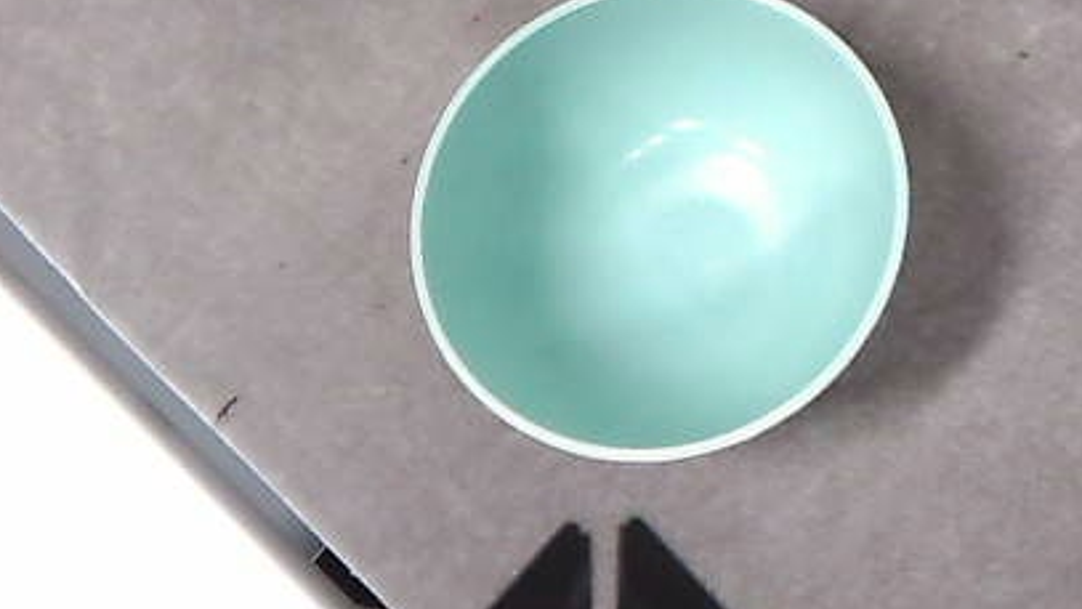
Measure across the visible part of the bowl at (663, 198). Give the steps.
Real span: about 12.5 cm
Opposite edges: (413, 220), (905, 220)
Apparent span = 905 - 413 = 492 px
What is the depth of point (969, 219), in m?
0.319
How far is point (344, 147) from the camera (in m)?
0.374
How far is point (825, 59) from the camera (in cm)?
30.2
